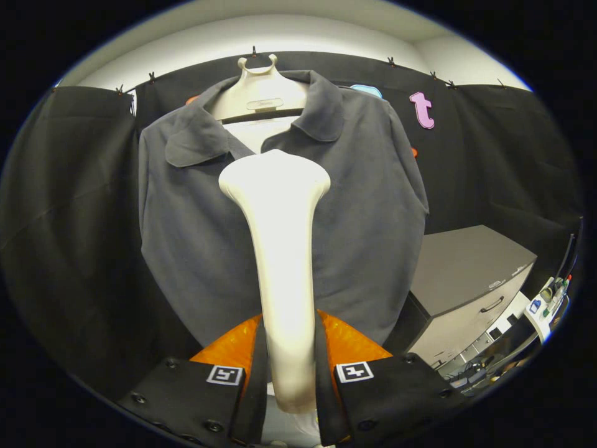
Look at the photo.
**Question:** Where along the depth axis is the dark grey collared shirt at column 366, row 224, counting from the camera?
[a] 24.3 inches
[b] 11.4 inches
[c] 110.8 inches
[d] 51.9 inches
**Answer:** b

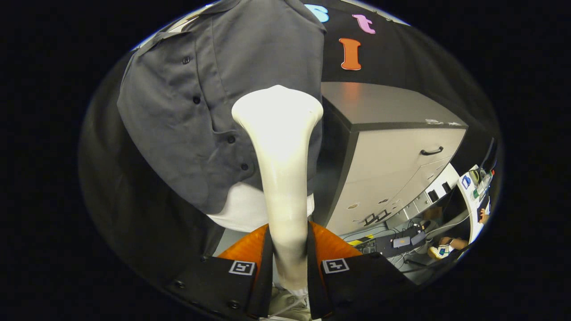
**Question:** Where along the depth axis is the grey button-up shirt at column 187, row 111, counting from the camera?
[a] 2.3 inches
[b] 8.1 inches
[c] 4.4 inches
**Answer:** b

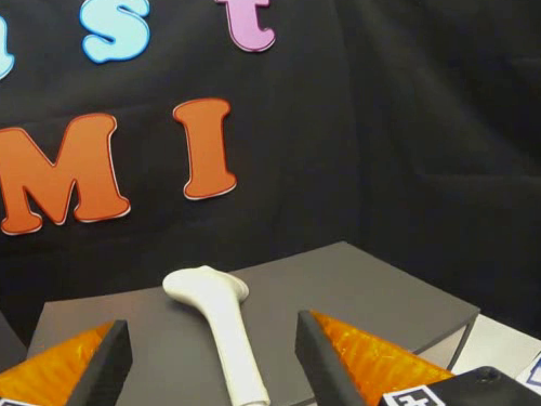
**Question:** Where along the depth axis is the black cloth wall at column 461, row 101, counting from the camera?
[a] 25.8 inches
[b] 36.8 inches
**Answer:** b

